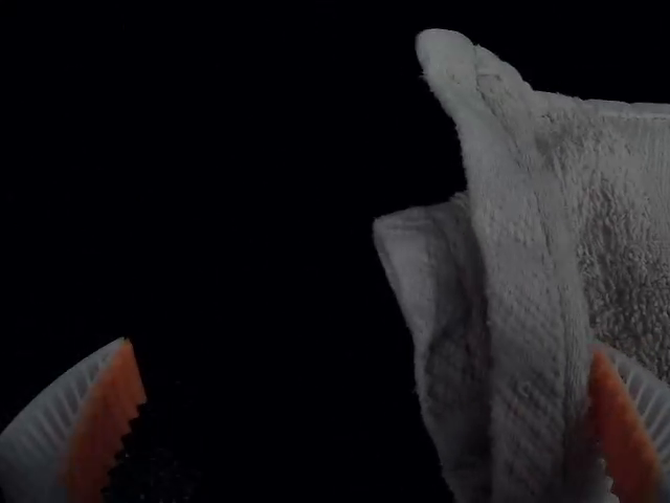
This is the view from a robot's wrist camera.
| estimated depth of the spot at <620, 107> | 16 cm. |
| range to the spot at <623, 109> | 16 cm. |
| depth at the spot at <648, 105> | 16 cm. |
